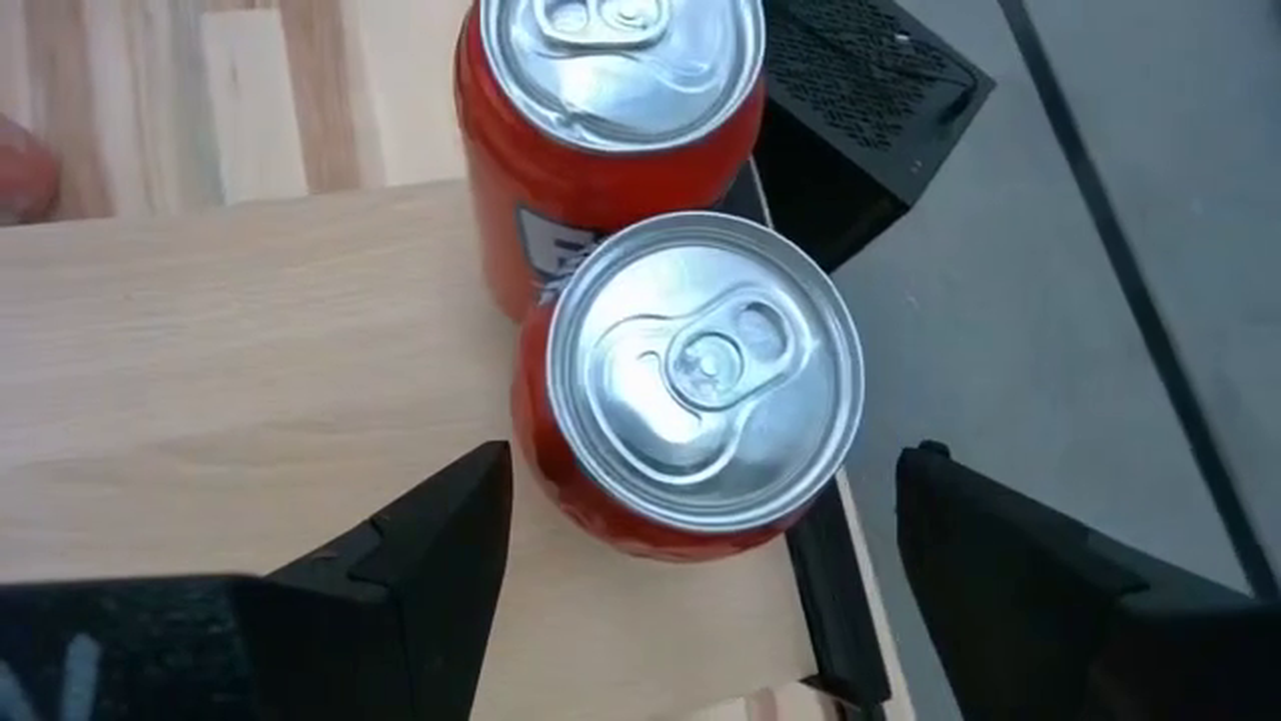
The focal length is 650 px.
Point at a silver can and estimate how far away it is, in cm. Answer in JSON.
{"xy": [625, 73], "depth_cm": 11.7}
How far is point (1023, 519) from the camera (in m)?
0.078
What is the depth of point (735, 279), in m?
0.105
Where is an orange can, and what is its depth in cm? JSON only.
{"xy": [29, 167], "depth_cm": 32.1}
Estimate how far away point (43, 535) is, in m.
0.188
